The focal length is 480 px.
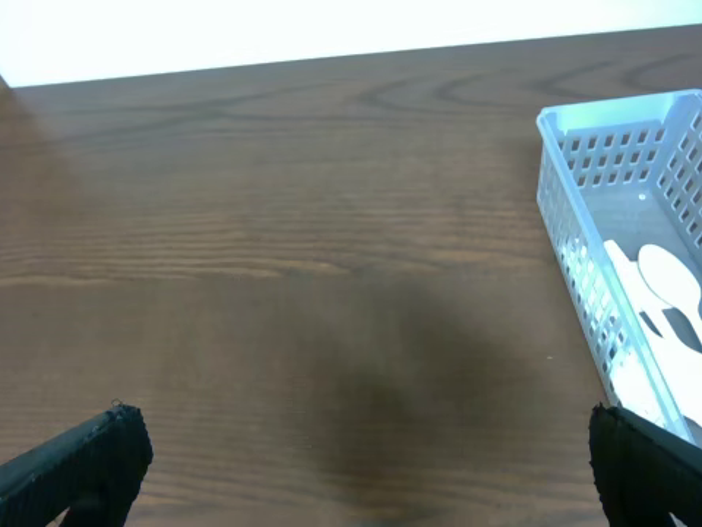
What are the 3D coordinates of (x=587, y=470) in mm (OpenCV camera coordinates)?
(146, 128, 288)

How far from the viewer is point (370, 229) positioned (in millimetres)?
430

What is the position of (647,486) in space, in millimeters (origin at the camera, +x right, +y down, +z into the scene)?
(49, 37, 76)

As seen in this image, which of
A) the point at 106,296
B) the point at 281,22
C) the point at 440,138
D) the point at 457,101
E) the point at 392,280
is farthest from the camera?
the point at 281,22

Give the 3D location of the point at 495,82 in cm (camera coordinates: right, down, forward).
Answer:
(16.5, -20.6, 53.6)

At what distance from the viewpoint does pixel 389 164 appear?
1.569 ft

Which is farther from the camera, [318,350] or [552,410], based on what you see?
[318,350]

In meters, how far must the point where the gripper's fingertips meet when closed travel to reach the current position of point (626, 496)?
0.050

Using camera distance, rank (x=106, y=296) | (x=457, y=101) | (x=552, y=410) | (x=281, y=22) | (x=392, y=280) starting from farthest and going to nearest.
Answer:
(x=281, y=22) > (x=457, y=101) > (x=106, y=296) > (x=392, y=280) > (x=552, y=410)

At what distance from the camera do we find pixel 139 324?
40.3 cm

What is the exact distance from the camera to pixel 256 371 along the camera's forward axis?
361 mm

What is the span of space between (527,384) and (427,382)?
0.068 metres

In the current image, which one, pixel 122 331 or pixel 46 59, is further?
pixel 46 59

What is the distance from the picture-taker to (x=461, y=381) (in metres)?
0.333

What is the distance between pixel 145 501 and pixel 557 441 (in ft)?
0.896

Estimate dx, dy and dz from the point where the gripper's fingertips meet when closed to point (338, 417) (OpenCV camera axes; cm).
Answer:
(-1.0, 7.4, 23.6)

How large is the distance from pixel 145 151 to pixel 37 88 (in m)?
0.270

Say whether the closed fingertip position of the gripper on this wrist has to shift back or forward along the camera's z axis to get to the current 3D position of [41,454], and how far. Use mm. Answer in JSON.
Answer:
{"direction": "back", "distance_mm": 23}

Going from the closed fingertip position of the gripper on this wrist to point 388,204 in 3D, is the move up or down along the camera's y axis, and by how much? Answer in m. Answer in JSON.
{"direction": "up", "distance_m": 0.089}

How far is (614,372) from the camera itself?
11.52 inches

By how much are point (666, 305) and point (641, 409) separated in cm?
11.9

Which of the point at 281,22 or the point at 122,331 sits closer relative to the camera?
the point at 122,331

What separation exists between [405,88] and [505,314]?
0.314m

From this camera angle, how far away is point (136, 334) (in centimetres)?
39.8

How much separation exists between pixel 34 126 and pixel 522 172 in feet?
1.970

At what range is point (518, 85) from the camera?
52.7cm

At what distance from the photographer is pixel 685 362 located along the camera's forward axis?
0.317m
